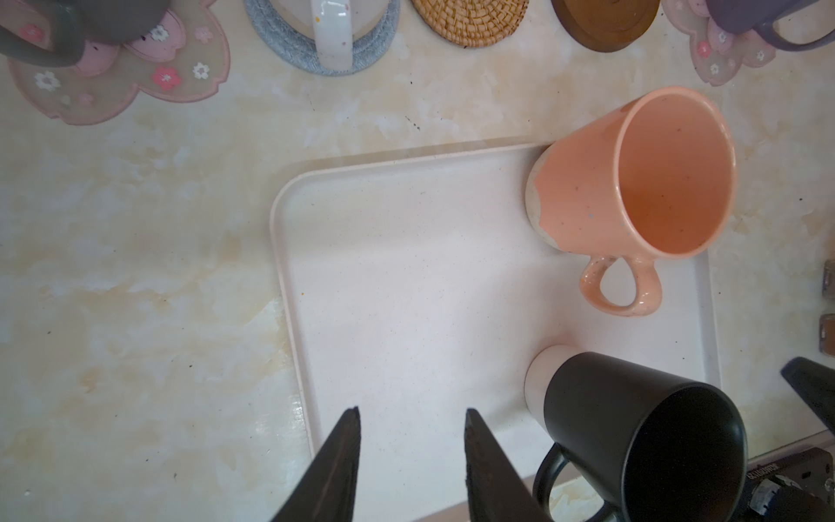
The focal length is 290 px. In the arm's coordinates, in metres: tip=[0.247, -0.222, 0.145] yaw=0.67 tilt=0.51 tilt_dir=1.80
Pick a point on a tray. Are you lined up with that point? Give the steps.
Tray: at (427, 290)
Going straight down, the gripper lands at: (373, 325)
Offset right in the image ≈ 0.042 m
Offset up in the image ≈ 0.024 m
Image right, in the arm's axes = (cos(yaw), sin(yaw)) = (cos(0.67), sin(0.67)) = (0.784, 0.621)
Image up, in the arm's axes = (-sin(yaw), cos(yaw)) = (-0.621, 0.784)
Move = offset right × image right + offset up × image up = 0.042 × (0.784, 0.621) + 0.024 × (-0.621, 0.784) = (0.018, 0.045) m
Target = tip + move = (0.247, -0.222) + (0.018, 0.045) = (0.265, -0.177) m
Length of the move = √(0.018² + 0.045²) = 0.048 m
Lined up (within 0.02 m)? 0.048 ≥ 0.02, so no
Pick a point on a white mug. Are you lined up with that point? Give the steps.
White mug: at (332, 22)
Going straight down, the gripper lands at: (373, 325)
Offset right in the image ≈ -0.026 m
Offset up in the image ≈ 0.147 m
Image right, in the arm's axes = (cos(yaw), sin(yaw)) = (cos(0.67), sin(0.67)) = (0.784, 0.621)
Image up, in the arm's axes = (-sin(yaw), cos(yaw)) = (-0.621, 0.784)
Move = offset right × image right + offset up × image up = -0.026 × (0.784, 0.621) + 0.147 × (-0.621, 0.784) = (-0.112, 0.099) m
Target = tip + move = (0.247, -0.222) + (-0.112, 0.099) = (0.135, -0.123) m
Length of the move = √((-0.112)² + 0.099²) = 0.149 m
Lined up (within 0.02 m)? 0.149 ≥ 0.02, so no
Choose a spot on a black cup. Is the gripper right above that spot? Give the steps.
Black cup: at (671, 464)
Going straight down, the gripper lands at: (373, 325)
Offset right in the image ≈ 0.186 m
Offset up in the image ≈ -0.079 m
Image right, in the arm's axes = (cos(yaw), sin(yaw)) = (cos(0.67), sin(0.67)) = (0.784, 0.621)
Image up, in the arm's axes = (-sin(yaw), cos(yaw)) = (-0.621, 0.784)
Move = offset right × image right + offset up × image up = 0.186 × (0.784, 0.621) + (-0.079) × (-0.621, 0.784) = (0.195, 0.054) m
Target = tip + move = (0.247, -0.222) + (0.195, 0.054) = (0.442, -0.168) m
Length of the move = √(0.195² + 0.054²) = 0.202 m
Lined up (within 0.02 m)? 0.202 ≥ 0.02, so no
